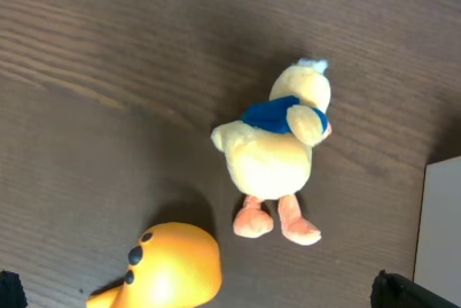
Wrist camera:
If the camera were centred on the orange toy at 172,283 and should pan to centre the fuzzy cloth duck at 266,143, which pan direction would be an error, left or right? Left
Would moving the fuzzy cloth duck at 266,143 leftward in the camera view bring it horizontally closer to the orange toy at 172,283? Yes
